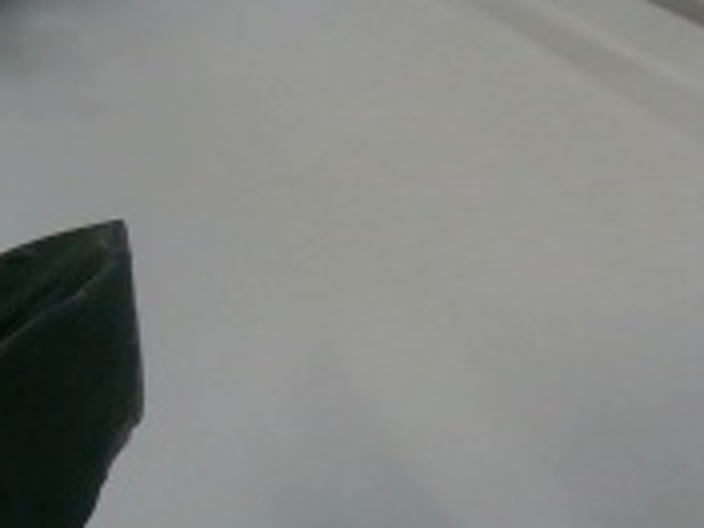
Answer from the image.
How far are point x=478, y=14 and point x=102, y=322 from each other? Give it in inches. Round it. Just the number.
9

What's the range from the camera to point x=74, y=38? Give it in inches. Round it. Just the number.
13

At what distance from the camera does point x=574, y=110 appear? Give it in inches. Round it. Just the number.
9

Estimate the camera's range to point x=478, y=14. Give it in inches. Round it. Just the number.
11

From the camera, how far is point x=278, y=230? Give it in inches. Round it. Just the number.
9

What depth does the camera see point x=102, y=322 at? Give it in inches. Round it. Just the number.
3

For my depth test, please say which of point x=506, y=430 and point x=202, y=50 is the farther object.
point x=202, y=50

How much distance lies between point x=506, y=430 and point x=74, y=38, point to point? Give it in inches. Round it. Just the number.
9

